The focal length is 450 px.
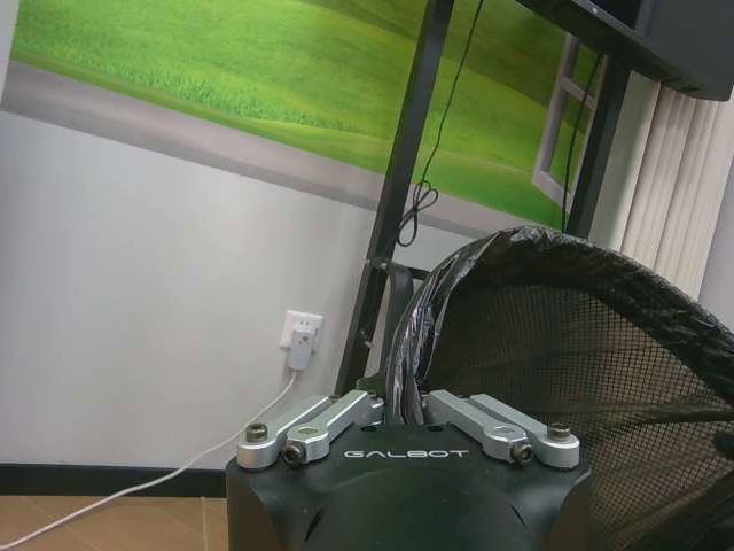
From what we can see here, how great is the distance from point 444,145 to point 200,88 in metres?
0.55

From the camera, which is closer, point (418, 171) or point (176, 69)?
point (176, 69)

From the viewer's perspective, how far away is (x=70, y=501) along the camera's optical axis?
85.6cm

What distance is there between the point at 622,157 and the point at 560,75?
26.8cm

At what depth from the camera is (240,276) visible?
94.5 centimetres

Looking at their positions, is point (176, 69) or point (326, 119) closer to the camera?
point (176, 69)

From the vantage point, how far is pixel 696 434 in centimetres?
25.3

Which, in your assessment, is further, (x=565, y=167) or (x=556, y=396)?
(x=565, y=167)

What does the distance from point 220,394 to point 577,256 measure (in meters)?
0.86

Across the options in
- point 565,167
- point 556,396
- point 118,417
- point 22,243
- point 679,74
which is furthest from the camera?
point 565,167

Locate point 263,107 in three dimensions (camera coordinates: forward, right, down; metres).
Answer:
(0.914, -0.213, -0.355)

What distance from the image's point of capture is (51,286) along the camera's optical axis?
825mm

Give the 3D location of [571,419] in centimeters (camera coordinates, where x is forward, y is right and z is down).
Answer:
(27.7, 12.6, 8.5)

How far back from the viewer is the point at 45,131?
2.587 feet

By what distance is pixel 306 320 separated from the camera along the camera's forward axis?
100.3 cm

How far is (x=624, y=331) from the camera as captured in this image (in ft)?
0.91

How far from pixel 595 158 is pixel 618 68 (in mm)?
224

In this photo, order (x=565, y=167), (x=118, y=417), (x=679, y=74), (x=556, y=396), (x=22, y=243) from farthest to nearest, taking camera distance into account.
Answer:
(x=565, y=167), (x=679, y=74), (x=118, y=417), (x=22, y=243), (x=556, y=396)

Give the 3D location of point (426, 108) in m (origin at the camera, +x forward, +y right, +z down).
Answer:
(0.888, 0.114, -0.342)

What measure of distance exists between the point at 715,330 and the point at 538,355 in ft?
0.31

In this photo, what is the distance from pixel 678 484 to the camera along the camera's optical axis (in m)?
0.25

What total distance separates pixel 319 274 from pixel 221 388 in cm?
32.0

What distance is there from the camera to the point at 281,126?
3.061 feet
